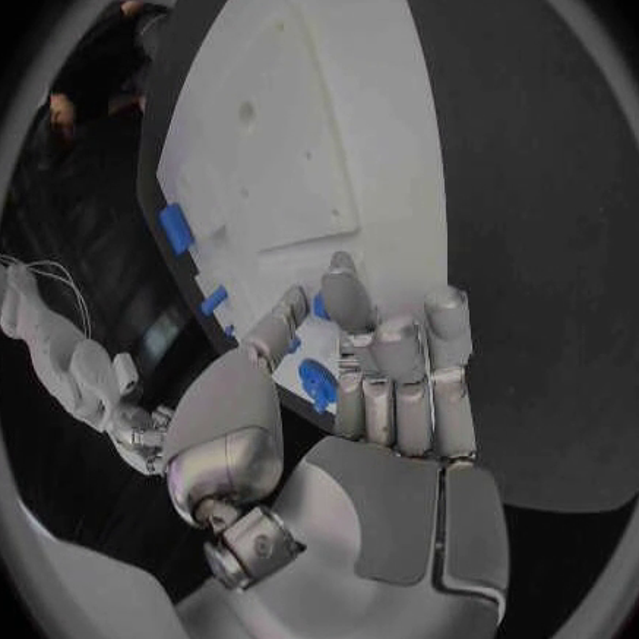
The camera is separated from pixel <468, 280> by 92 mm.
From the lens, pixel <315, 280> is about 145 mm away.
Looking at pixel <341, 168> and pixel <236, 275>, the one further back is pixel <236, 275>.
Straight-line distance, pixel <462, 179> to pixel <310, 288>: 116 mm.
